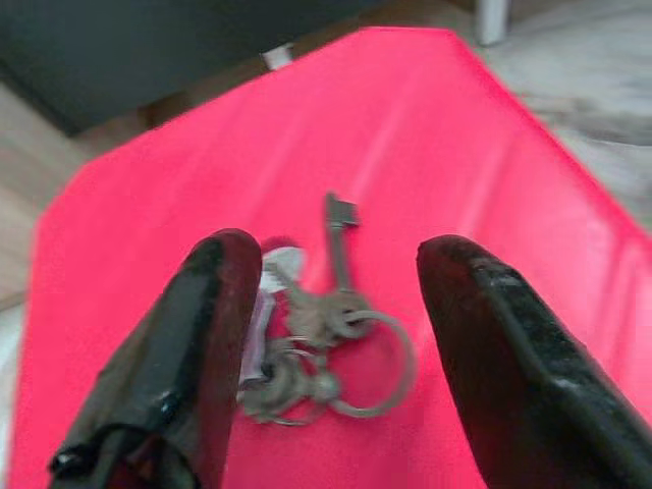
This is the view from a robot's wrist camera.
[request] Please tell me the depth of the surface at (x=485, y=327) as seen from the camera. I need it in centimeters.
[reply] It's roughly 6.7 cm from the lens.
[request] Please report the distance between the lens and the surface at (x=377, y=131). I need it in centimeters.
[reply] It's roughly 19.6 cm from the lens.
[request] what is the distance from camera to the surface at (x=356, y=127) minus the distance to the surface at (x=339, y=223)
I need it in centimeters.
[reply] 3.2 cm, approximately.
[request] does the surface at (x=396, y=64) exceed 50 cm in distance from the camera
(yes/no)
[reply] no
